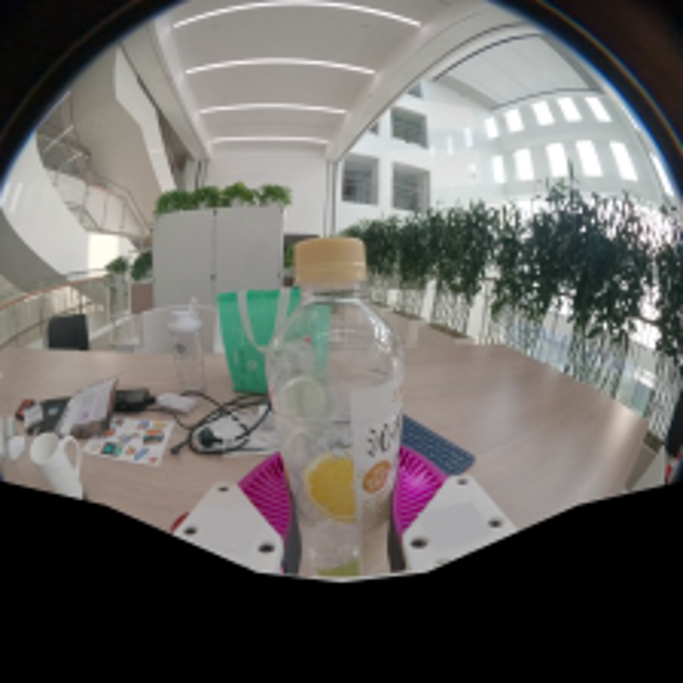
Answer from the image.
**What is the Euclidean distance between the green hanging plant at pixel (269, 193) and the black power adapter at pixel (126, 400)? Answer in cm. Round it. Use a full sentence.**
Going straight from the green hanging plant at pixel (269, 193) to the black power adapter at pixel (126, 400) covers 293 centimeters.

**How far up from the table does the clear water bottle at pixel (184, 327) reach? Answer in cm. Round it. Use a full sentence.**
The clear water bottle at pixel (184, 327) stands 20 centimeters high.

